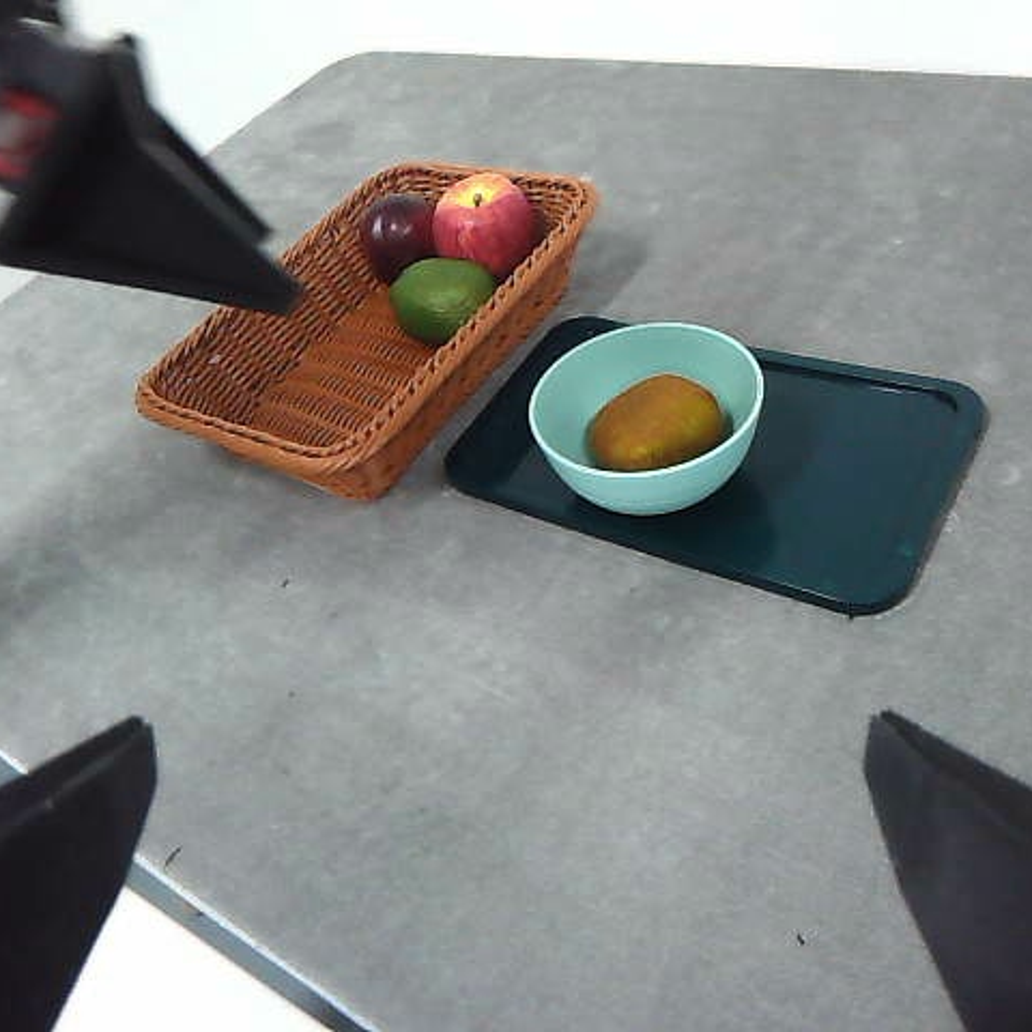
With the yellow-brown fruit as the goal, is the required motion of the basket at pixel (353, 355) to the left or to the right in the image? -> Right.
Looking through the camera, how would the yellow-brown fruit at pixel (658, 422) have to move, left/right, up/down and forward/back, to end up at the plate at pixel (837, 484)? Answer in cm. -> 9.2 cm right, 3.2 cm down, 0.2 cm forward.
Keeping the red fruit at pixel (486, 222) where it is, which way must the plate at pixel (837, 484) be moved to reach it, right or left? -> Left.
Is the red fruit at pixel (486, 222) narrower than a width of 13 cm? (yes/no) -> Yes.
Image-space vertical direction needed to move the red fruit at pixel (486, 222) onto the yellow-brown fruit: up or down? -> Down.
